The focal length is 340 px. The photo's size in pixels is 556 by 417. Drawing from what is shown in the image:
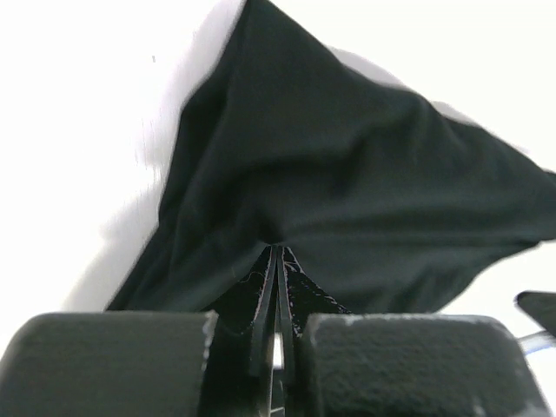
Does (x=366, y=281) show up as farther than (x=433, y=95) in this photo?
Yes

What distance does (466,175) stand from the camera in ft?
0.62

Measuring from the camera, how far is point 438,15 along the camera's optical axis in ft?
0.43

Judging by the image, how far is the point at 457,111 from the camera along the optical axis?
172mm

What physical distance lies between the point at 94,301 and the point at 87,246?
0.04 meters

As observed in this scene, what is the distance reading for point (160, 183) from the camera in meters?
0.15

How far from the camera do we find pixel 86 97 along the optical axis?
11.4 cm

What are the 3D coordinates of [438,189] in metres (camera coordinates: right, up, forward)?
(0.089, 0.014, 0.187)

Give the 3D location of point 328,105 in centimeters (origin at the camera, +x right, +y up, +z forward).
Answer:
(2.2, 4.4, 14.0)

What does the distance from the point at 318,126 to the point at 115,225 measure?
0.10 metres

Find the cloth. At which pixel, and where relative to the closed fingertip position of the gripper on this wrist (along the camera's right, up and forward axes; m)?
[347,191], offset (0.037, 0.028, 0.017)

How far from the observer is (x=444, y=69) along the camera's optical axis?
149 millimetres

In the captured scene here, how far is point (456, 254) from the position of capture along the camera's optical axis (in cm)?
23.9

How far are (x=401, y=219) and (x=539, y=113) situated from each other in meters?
0.10

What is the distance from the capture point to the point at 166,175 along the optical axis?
0.14 metres

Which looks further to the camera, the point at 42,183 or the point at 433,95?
the point at 433,95

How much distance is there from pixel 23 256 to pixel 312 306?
0.445 feet

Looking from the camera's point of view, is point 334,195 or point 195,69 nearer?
point 195,69
